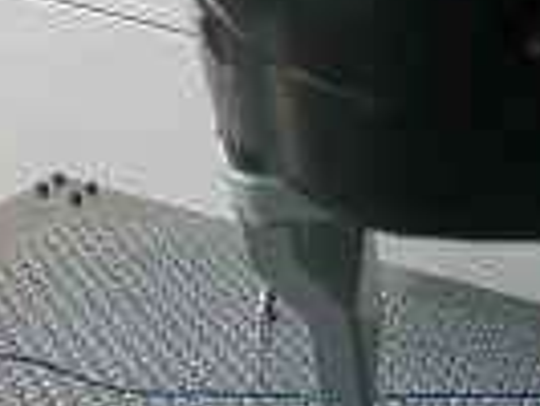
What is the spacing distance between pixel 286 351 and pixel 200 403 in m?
0.102

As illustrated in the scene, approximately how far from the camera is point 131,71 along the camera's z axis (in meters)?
1.603

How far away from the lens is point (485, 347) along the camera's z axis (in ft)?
3.122

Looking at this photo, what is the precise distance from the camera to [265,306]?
37.79 inches

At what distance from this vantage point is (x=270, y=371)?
87.5 cm

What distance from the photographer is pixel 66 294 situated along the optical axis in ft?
3.103

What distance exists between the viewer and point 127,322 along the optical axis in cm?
91.8

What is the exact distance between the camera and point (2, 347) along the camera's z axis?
864 mm

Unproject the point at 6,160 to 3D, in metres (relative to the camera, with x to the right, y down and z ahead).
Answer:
(-0.333, -0.051, 1.703)

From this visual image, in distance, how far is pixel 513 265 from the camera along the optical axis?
1.511 m

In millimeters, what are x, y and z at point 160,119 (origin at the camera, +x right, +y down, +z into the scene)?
(-133, -102, 1613)

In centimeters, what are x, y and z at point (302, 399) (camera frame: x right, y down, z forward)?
(2.1, 13.4, 84.4)

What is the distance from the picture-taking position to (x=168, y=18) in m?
1.578
